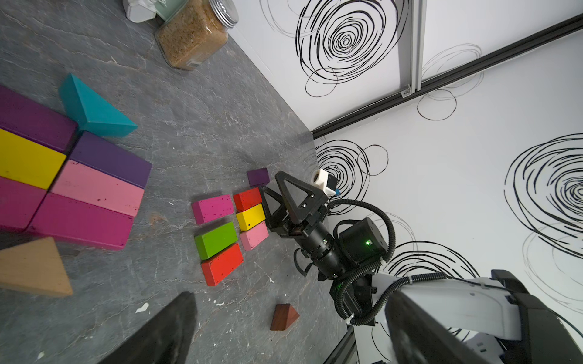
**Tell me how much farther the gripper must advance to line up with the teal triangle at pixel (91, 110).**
4.8 in

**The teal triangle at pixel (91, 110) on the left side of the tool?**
Yes

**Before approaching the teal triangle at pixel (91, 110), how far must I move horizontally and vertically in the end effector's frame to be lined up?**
6.8 in to the left; 2.4 in up

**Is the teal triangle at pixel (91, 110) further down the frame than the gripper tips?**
No

